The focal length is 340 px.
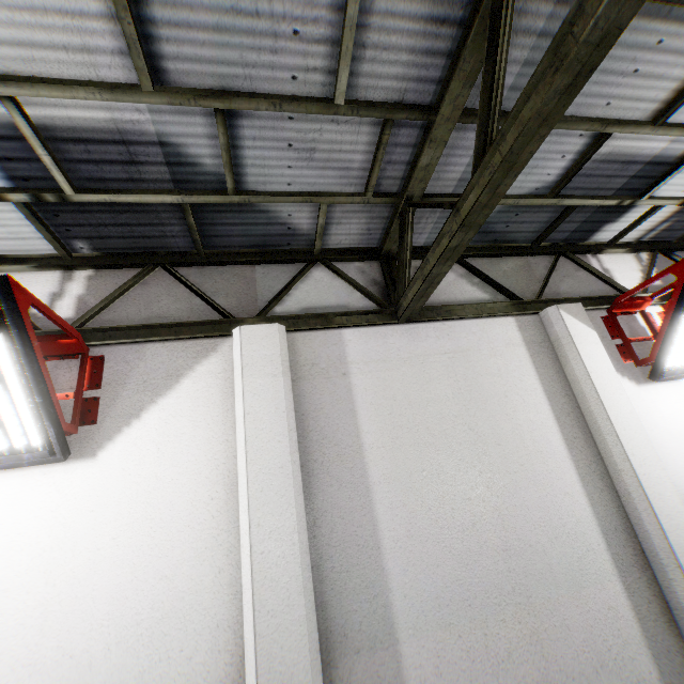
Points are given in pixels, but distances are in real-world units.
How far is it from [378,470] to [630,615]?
2744mm

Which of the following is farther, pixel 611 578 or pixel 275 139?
pixel 611 578

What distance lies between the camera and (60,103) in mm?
2539

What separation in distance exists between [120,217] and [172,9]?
2.02 metres

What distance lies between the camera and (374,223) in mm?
4250

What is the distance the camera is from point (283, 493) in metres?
3.04

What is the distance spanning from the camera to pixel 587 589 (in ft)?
10.9

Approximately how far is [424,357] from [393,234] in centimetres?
156

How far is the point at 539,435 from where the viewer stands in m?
3.92

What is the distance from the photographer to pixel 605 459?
3898mm

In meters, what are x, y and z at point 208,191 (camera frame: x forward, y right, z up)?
(3.42, -1.33, 1.50)

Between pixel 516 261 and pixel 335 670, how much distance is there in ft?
17.2

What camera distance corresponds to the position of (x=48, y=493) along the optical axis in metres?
2.96

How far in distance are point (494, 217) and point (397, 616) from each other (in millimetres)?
4572

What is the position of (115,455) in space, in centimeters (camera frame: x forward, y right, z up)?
(315, -208, -105)

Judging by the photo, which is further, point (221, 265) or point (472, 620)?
point (221, 265)

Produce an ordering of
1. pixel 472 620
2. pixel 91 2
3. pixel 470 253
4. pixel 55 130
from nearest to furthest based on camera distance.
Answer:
pixel 91 2 → pixel 55 130 → pixel 472 620 → pixel 470 253

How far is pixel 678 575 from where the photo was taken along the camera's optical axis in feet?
10.9

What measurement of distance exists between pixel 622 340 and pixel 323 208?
4.42 m

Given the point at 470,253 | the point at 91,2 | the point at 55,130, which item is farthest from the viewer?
the point at 470,253

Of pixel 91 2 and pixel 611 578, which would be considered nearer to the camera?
pixel 91 2

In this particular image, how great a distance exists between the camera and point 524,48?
2.71 m

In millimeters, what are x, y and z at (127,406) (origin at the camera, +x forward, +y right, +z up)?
(3346, -2096, -633)
